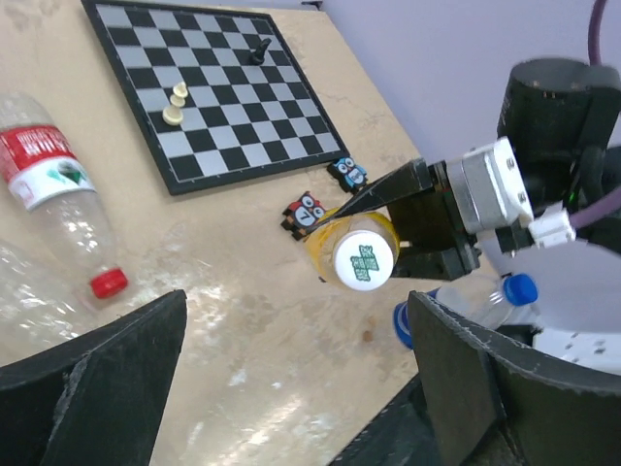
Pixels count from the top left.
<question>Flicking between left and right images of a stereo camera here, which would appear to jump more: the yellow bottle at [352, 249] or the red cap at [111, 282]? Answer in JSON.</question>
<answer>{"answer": "the yellow bottle"}</answer>
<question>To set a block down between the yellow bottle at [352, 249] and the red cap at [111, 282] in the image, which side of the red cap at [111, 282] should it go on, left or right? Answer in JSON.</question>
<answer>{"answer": "right"}</answer>
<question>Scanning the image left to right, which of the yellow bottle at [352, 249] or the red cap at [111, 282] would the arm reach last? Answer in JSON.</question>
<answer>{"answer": "the yellow bottle"}</answer>
